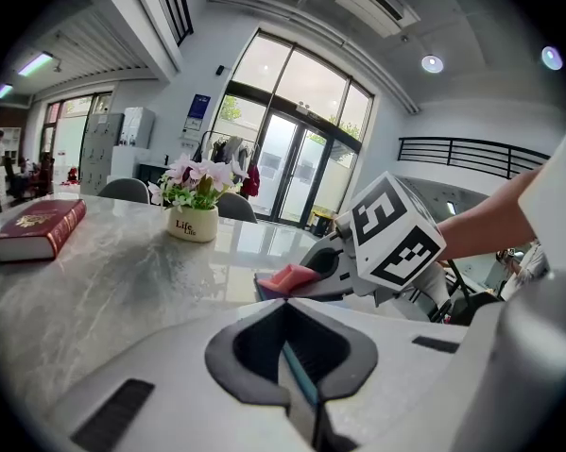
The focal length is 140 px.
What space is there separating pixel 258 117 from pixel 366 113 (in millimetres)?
3113

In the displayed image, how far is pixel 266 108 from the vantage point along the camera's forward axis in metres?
2.538

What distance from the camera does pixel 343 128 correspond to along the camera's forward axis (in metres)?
3.167

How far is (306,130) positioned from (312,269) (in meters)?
3.636

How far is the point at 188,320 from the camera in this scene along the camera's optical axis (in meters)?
0.134

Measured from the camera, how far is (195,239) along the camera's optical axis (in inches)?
11.69

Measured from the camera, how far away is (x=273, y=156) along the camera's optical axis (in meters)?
2.979

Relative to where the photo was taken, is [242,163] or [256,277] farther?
[242,163]

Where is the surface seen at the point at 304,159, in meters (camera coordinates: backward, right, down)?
(-3.185, 0.513, -1.592)

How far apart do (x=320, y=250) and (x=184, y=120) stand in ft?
10.493

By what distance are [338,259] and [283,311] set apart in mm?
103

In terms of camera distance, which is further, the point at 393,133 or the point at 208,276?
the point at 393,133

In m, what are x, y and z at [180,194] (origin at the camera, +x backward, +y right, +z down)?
(-0.229, -0.191, -0.059)

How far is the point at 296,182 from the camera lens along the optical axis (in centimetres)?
330.8

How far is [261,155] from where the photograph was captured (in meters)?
2.900

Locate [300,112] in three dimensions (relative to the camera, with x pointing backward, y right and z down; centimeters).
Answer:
(-274.2, 38.6, -257.6)

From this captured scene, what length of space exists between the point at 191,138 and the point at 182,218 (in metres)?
2.819

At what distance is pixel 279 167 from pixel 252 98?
1.623 m

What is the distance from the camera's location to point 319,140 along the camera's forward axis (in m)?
3.135

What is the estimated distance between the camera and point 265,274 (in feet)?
0.878

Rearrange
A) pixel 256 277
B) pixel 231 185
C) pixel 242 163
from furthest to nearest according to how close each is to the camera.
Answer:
pixel 242 163, pixel 231 185, pixel 256 277

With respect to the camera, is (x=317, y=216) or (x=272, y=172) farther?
(x=317, y=216)

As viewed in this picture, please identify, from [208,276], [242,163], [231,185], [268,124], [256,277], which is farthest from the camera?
[268,124]
